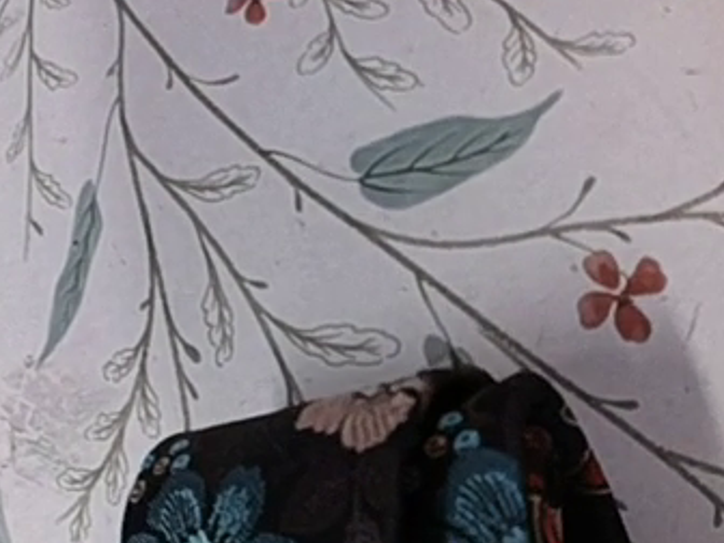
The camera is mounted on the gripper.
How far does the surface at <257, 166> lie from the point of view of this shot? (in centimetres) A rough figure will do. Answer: 13
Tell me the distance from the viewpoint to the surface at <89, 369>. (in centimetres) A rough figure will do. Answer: 13
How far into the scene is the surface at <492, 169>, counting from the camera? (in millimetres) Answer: 114
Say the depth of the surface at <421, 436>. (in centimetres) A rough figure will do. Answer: 7
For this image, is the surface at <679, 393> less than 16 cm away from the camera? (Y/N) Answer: Y
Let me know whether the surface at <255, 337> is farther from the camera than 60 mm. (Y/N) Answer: Y
